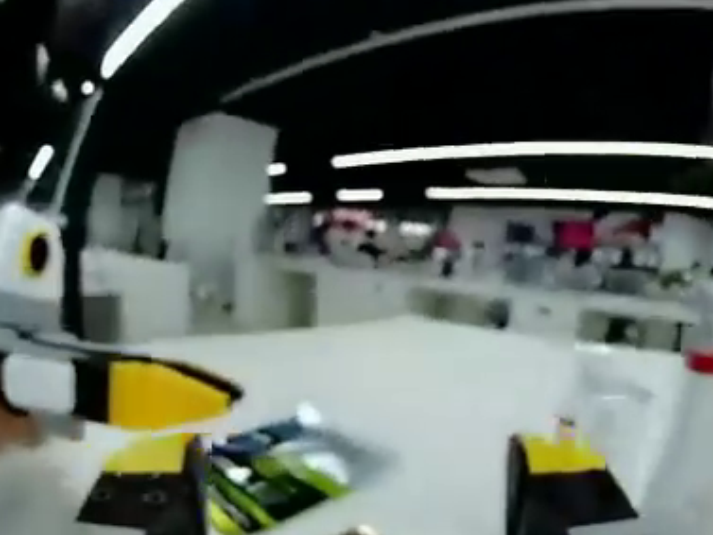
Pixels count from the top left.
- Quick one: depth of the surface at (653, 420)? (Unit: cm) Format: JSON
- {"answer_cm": 35.9}
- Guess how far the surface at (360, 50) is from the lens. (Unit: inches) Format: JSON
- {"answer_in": 116.8}
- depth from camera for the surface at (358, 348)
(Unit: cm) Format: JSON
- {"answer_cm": 70.6}
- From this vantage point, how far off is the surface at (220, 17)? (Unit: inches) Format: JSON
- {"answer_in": 109.5}
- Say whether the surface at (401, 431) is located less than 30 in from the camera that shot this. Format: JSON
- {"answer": true}
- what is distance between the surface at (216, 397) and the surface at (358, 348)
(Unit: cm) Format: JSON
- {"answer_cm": 57.0}
